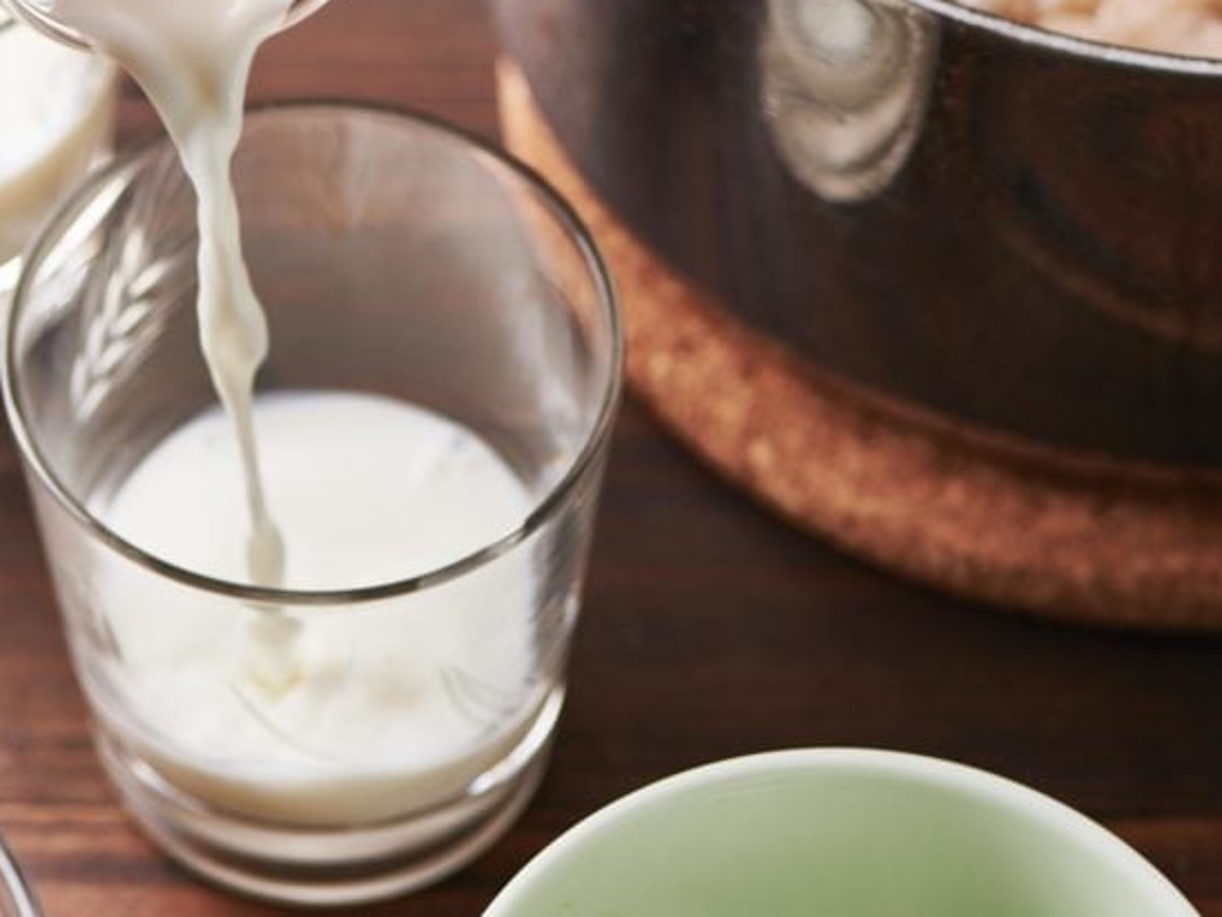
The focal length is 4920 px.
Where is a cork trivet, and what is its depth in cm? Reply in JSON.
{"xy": [1024, 494], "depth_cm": 70.5}
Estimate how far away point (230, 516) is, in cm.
68.0
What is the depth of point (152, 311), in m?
0.689
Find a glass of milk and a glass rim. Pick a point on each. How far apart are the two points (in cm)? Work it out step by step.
Glass of milk: at (355, 491), depth ≈ 68.7 cm
Glass rim: at (371, 590), depth ≈ 62.6 cm
Offset in the image plane ≈ 1.2 cm
Depth offset = 68.7 - 62.6 = 6.1 cm
Distance = √(offset in the image plane² + depth offset²) = √(1.2² + 6.1²) = 6.2 cm
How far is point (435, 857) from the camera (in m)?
0.679
